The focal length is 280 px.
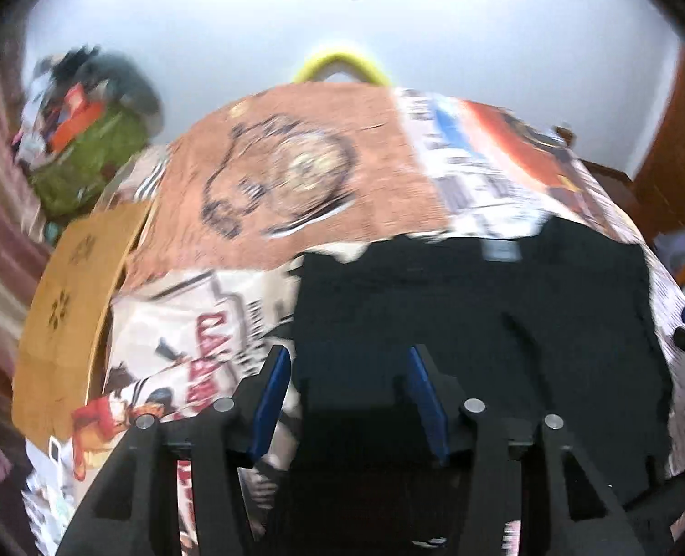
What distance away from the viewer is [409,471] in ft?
0.399

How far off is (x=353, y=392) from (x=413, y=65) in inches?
49.63

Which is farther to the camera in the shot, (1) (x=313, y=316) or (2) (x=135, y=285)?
(2) (x=135, y=285)

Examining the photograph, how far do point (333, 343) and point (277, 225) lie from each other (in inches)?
8.00

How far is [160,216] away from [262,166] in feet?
0.551

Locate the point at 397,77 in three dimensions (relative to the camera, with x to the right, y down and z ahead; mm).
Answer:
(231, -866, 964)

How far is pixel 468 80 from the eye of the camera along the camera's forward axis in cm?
93.6

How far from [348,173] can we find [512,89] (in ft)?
4.155

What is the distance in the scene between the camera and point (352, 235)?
11.48 inches

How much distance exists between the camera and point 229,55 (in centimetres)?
82.4

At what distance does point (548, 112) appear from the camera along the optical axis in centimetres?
98.3

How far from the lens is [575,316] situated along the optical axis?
158 millimetres

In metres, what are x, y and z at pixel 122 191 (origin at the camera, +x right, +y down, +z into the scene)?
(-0.541, -0.212, 0.504)

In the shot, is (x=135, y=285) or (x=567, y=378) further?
(x=135, y=285)

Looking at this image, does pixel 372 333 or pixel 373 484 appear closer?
pixel 373 484

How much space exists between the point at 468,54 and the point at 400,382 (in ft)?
4.361

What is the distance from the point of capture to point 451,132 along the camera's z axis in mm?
381

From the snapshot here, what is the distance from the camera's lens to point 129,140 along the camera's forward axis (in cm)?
91.2

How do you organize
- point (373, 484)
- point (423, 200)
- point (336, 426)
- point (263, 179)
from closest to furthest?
point (373, 484), point (336, 426), point (423, 200), point (263, 179)

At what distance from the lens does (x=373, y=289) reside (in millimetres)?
209

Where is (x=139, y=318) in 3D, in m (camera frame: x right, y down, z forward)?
(-0.226, 0.044, 0.250)

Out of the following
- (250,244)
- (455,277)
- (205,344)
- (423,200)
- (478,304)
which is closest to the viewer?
(478,304)

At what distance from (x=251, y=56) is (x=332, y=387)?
1.262m
